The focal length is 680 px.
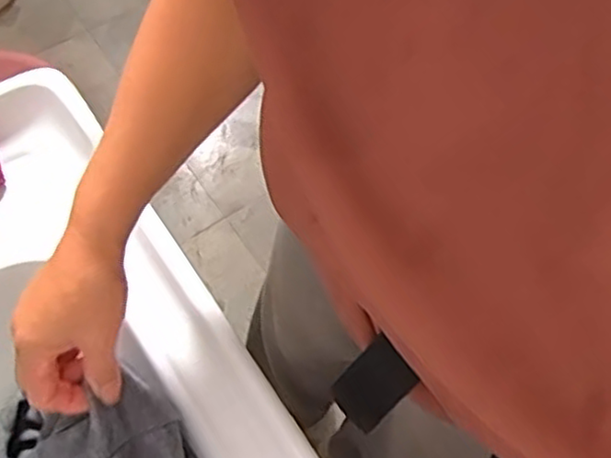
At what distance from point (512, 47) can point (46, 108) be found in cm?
48.2

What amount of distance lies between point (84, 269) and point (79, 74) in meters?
1.28

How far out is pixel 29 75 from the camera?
0.57 m

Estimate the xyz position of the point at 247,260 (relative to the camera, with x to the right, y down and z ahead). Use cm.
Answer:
(-12.2, 6.2, 140.2)

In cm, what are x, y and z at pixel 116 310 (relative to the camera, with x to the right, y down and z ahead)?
(-12.4, 5.2, 44.5)

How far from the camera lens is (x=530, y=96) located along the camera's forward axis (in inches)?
8.33

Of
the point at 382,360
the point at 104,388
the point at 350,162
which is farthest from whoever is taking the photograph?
the point at 104,388

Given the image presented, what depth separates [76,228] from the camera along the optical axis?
1.425 feet

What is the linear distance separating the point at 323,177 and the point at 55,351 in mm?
279

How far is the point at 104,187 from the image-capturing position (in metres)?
0.42

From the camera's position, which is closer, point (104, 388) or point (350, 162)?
point (350, 162)

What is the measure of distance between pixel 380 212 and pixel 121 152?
22.3cm

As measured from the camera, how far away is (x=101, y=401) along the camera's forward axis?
0.47 meters

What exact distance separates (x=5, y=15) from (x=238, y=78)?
1.40m

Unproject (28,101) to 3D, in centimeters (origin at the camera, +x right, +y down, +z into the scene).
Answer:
(-24.6, -11.2, 57.4)

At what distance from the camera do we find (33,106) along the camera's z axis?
0.58 metres

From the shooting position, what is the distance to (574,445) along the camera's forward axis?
23.1cm

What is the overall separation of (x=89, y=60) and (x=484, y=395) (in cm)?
153.0

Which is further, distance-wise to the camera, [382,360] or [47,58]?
[47,58]

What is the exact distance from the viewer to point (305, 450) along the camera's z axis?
51.9cm

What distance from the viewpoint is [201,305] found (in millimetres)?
526

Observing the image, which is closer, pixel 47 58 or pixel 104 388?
pixel 104 388

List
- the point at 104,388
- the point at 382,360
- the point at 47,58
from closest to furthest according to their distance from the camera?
1. the point at 382,360
2. the point at 104,388
3. the point at 47,58
